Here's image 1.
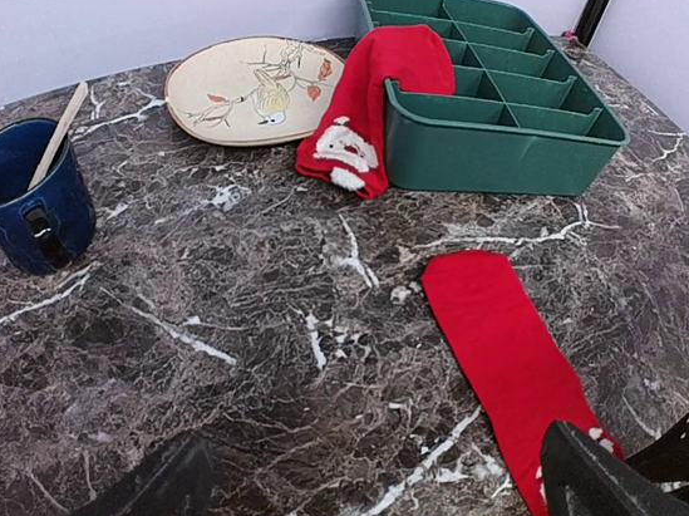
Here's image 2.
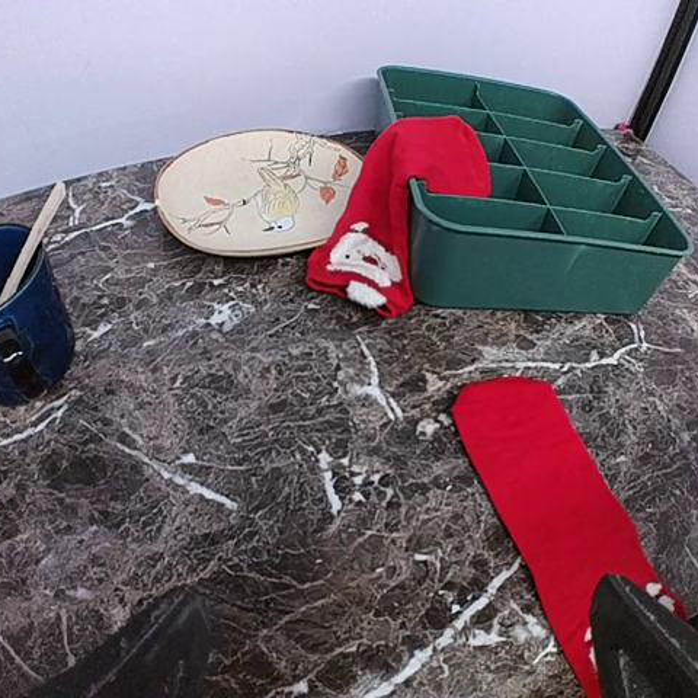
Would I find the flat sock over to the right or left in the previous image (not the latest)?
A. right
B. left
A
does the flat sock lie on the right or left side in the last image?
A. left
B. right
B
